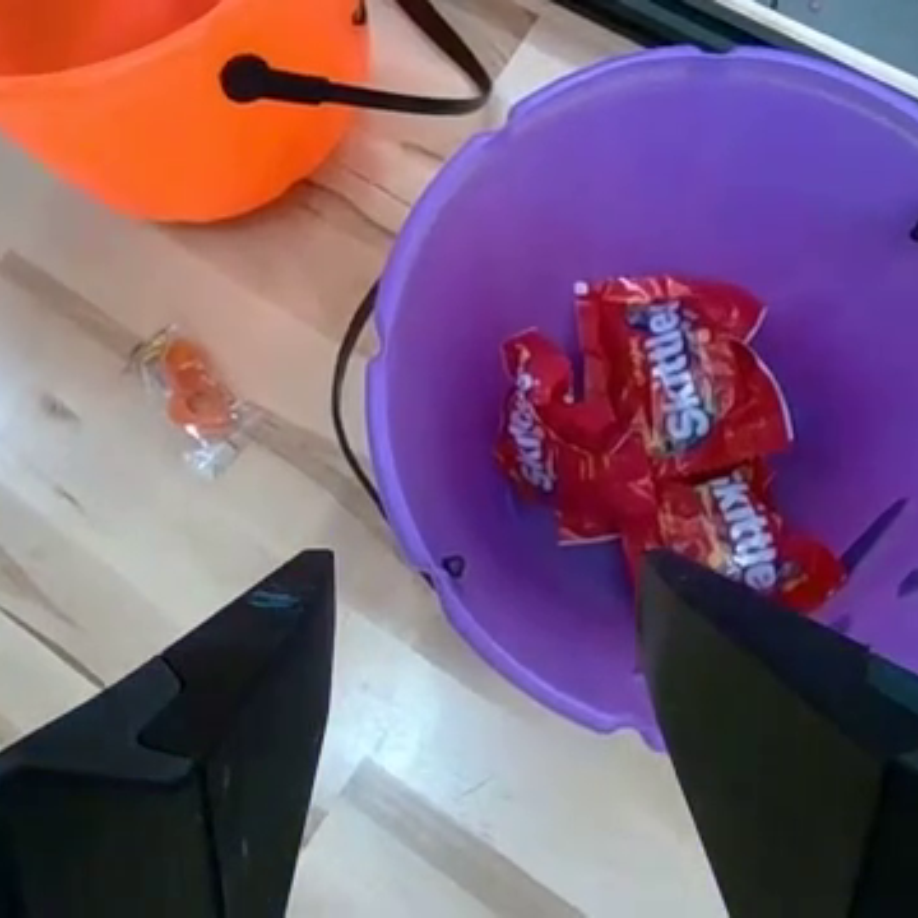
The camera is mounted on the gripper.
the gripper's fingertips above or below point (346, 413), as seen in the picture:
Below.
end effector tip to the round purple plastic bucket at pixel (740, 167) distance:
19.1 cm.
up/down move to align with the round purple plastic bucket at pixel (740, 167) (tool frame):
Up: 4.9 cm.
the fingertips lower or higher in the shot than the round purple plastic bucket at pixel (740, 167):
Lower.
